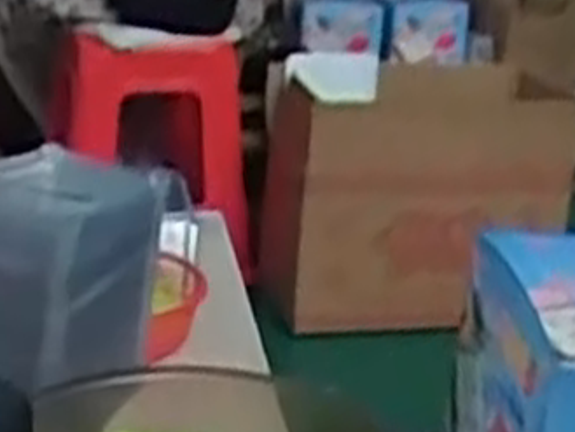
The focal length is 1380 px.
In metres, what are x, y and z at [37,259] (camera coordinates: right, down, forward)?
(-0.134, 0.023, 0.741)

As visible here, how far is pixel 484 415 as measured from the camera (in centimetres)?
76.9

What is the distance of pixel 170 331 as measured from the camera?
944 millimetres

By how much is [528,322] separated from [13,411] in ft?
0.986

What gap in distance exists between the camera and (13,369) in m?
0.780

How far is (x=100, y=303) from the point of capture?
81.5cm

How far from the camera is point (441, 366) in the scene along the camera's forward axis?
9.563ft

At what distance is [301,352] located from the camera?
9.380ft

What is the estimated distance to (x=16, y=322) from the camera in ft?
2.530

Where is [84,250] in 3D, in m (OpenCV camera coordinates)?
(-0.111, 0.019, 0.754)

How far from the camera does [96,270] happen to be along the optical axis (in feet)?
2.576

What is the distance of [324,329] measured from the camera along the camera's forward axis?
9.750ft

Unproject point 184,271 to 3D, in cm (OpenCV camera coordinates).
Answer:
(-7.9, 4.2, 105.4)
